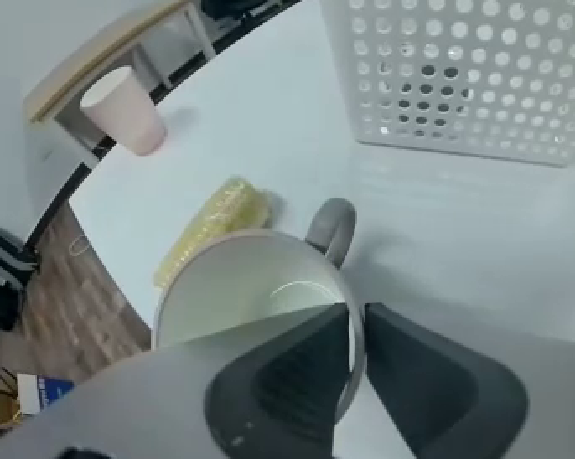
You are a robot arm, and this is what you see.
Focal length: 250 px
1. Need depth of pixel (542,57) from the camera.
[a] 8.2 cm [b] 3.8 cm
a
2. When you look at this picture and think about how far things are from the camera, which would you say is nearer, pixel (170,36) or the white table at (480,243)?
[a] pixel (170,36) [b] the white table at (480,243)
b
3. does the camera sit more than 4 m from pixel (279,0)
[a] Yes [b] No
b
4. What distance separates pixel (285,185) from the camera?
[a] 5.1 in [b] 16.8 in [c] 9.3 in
c
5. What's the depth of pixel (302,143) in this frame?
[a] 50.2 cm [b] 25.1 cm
b
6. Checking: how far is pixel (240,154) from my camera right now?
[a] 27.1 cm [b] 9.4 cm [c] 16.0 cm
a
